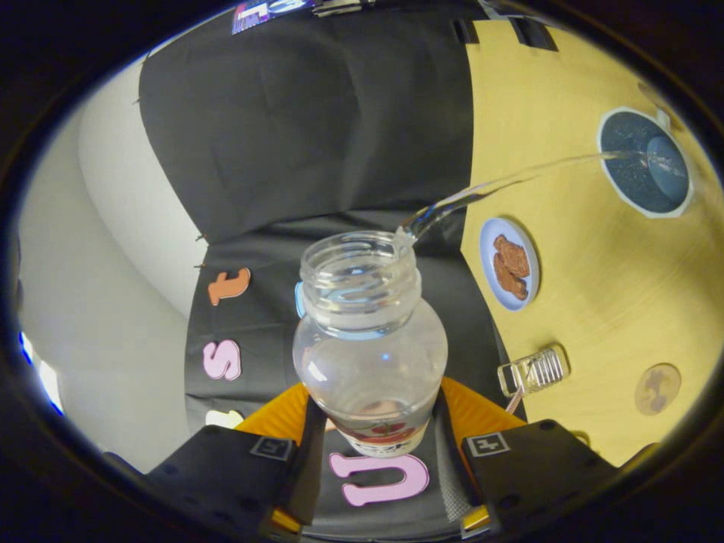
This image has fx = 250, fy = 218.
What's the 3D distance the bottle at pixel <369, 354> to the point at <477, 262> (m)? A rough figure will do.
0.58 meters
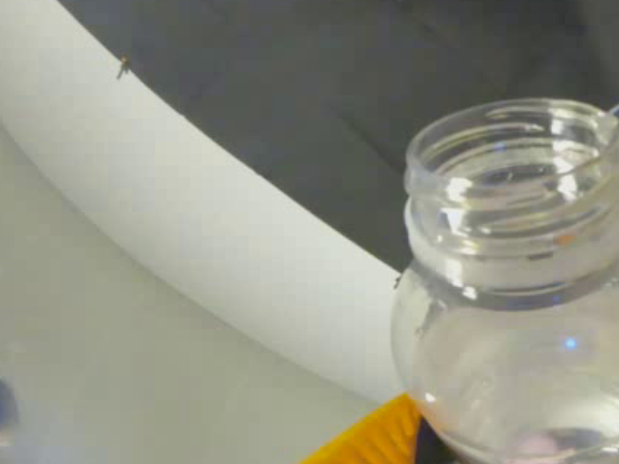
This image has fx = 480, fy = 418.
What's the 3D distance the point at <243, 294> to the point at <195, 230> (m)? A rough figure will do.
0.50 meters
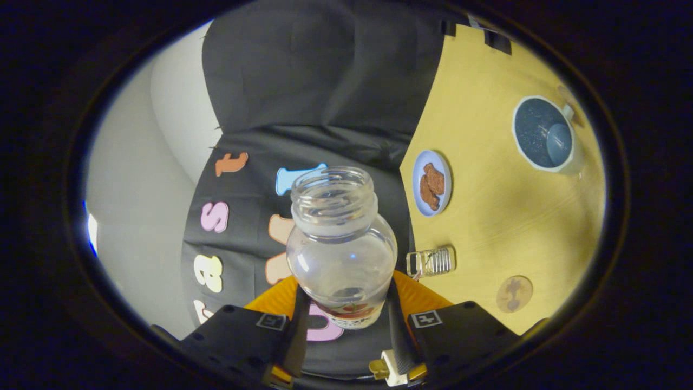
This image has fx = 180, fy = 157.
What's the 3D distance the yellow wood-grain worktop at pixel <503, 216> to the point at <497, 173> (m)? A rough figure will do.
0.08 meters
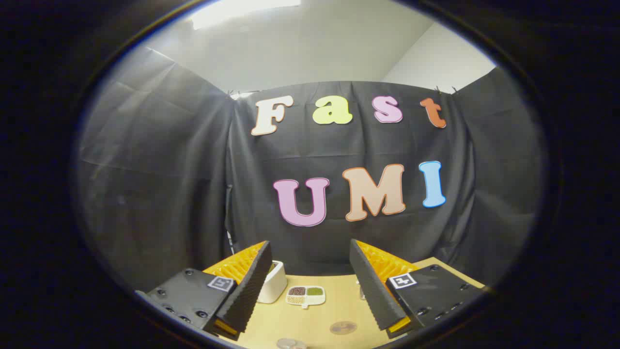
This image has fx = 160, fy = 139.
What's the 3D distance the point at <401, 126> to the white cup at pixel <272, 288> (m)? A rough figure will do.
1.11 meters
